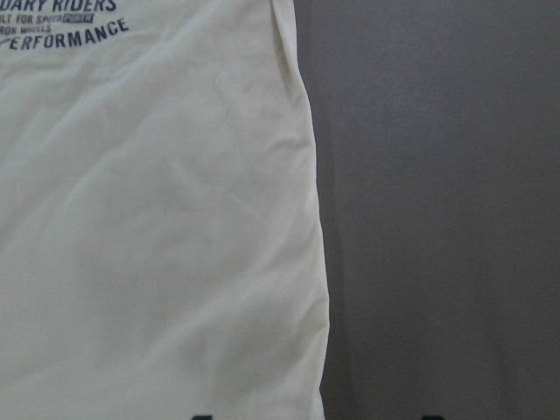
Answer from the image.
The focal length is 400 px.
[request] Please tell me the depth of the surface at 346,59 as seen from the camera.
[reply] approx. 24.0 cm
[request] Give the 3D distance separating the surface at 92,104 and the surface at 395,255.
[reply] approx. 18.7 cm
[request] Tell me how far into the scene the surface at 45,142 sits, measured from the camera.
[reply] approx. 22.4 cm
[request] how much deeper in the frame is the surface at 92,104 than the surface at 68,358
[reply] approx. 3.9 cm
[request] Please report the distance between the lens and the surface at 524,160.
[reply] approx. 21.8 cm
